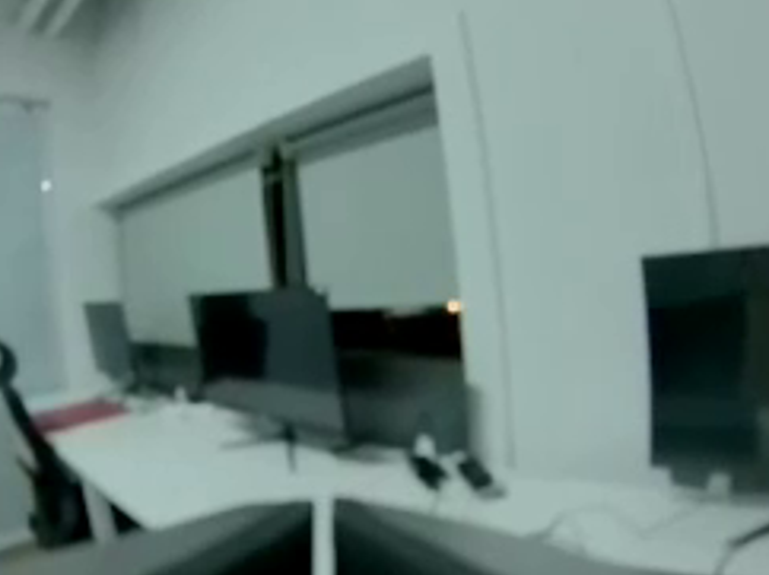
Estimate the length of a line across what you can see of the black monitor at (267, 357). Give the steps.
Actual size: about 35.9 cm
Opposite edges: (260, 292), (276, 425)
Size in the image = sqrt((276 - 260)^2 + (425 - 292)^2) = 134 px
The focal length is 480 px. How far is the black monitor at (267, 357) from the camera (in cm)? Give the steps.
Depth = focal length * actual size / size in the image = 480 * 35.9 / 134 = 128.6 cm
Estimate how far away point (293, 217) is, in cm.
174.2
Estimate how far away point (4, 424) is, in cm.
217.6
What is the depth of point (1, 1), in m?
2.20
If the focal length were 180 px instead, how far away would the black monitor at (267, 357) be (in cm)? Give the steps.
Depth = focal length * actual size / size in the image = 180 * 35.9 / 134 = 48.2 cm
